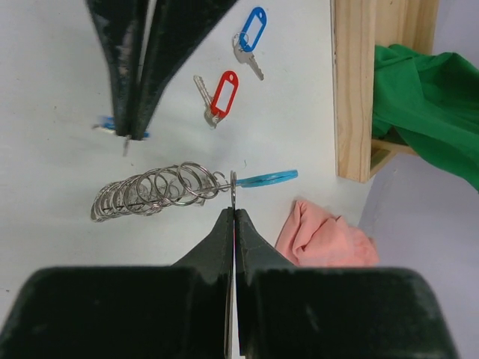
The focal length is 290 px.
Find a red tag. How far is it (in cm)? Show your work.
Location: (225, 93)
Opposite edges: (218, 115), (232, 71)
Apparent size = √((232 − 218)² + (115 − 71)²) = 46 px
Real size ≈ 4.7 cm
Depth = focal length × real size / apparent size = 290 × 4.7 / 46 = 29.6 cm
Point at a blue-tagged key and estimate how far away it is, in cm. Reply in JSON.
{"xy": [255, 25], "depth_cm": 29.7}
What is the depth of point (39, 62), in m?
0.189
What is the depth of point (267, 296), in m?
0.033
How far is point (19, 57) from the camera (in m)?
0.182
